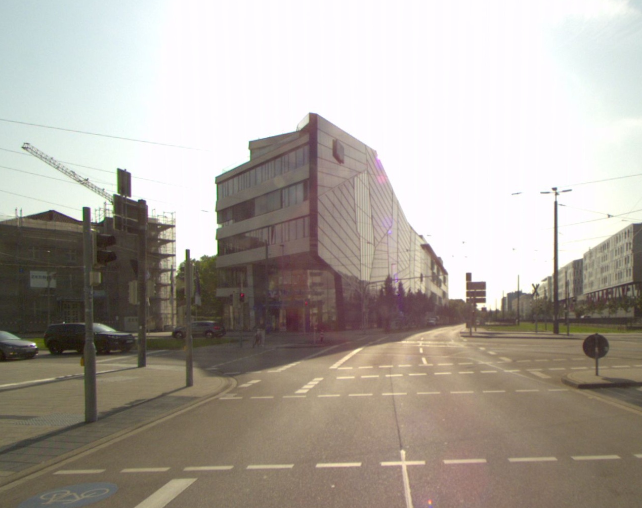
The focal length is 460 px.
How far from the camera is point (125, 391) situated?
12231 millimetres

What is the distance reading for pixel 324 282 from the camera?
5914 centimetres

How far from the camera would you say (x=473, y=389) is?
10301 mm

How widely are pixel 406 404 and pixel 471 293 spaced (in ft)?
125

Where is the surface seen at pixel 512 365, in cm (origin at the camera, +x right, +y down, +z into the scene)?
(661, 377, 1458)

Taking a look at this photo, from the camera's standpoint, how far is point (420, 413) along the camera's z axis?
26.2ft

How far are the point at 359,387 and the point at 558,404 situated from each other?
5082 mm

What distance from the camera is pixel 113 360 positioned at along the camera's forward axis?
75.6 ft

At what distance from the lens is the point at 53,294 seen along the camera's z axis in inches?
2441

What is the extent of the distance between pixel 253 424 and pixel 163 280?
62363 millimetres

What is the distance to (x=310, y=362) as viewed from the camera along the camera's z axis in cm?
1833

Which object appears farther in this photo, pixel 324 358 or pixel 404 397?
pixel 324 358

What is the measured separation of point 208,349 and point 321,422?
2092cm

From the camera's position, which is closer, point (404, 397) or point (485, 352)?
point (404, 397)

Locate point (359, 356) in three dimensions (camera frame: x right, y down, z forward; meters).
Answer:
(1.82, 4.55, 20.07)

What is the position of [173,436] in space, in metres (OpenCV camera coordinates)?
(-2.24, 2.87, 7.40)

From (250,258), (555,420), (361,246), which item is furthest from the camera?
(361,246)

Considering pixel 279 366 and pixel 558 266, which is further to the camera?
pixel 558 266

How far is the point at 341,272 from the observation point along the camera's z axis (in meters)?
52.8

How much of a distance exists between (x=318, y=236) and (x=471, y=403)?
38.7 m

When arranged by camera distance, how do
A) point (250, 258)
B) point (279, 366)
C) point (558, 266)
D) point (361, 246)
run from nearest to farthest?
point (279, 366) < point (558, 266) < point (250, 258) < point (361, 246)

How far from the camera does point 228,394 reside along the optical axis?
11722mm

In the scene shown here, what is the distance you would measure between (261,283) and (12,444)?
52.6 metres
